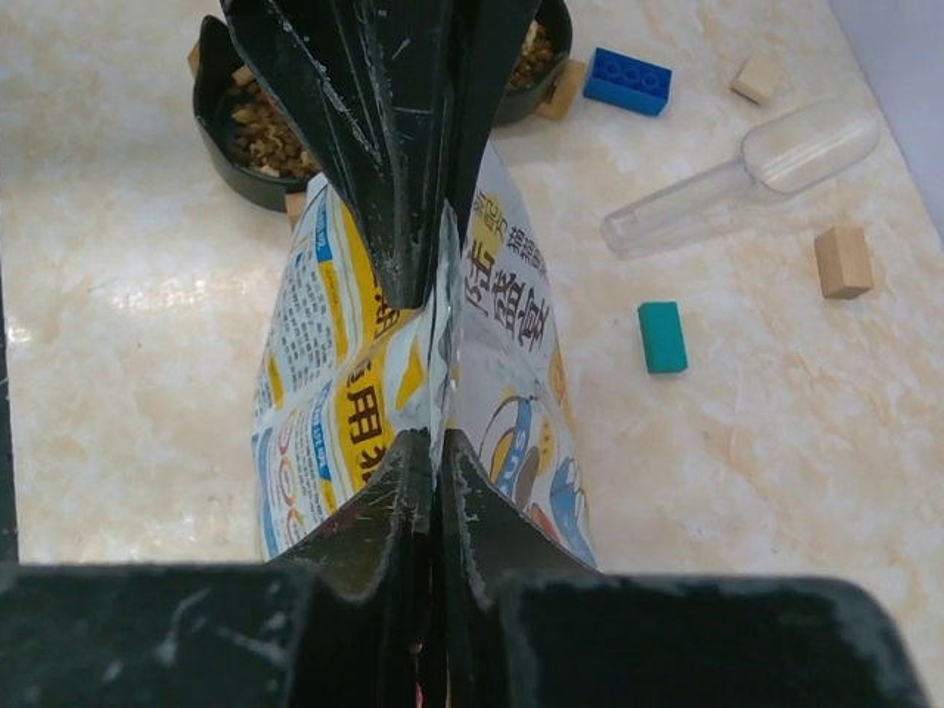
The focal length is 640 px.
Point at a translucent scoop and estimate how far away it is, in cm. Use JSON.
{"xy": [809, 143], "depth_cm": 46.7}
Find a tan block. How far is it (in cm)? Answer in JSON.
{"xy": [844, 266], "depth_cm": 47.4}
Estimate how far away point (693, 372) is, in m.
0.46
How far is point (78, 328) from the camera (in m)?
0.40
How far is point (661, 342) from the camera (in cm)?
44.6
